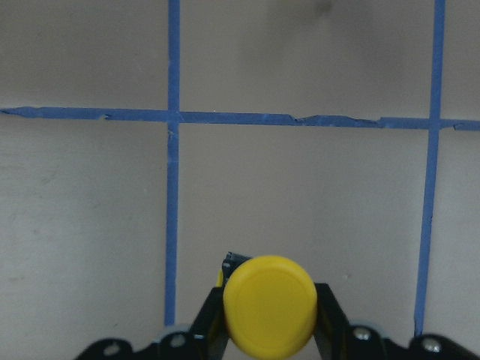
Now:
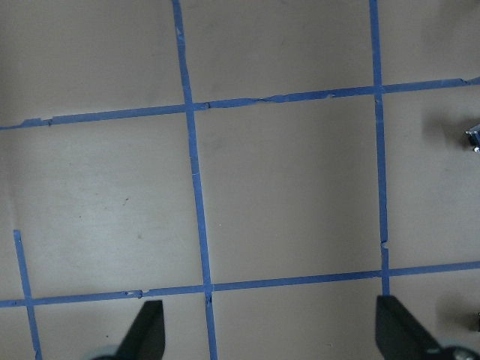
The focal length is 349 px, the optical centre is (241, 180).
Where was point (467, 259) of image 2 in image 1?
out of view
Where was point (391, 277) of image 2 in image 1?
out of view
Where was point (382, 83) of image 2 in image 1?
[180, 108]
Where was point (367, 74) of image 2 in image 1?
[160, 93]
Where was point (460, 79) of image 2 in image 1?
[289, 116]
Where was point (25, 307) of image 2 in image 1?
out of view
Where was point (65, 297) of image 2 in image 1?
out of view
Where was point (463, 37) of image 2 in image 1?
[298, 58]
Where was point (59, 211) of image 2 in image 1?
out of view
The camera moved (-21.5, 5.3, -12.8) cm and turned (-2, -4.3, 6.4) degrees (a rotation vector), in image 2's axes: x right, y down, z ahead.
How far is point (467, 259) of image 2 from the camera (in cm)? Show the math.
Same point in image 1: out of view, so can't triangulate
Estimated depth: about 46.4 cm
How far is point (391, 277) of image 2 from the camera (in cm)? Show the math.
Same point in image 1: out of view, so can't triangulate
Estimated depth: about 46.8 cm
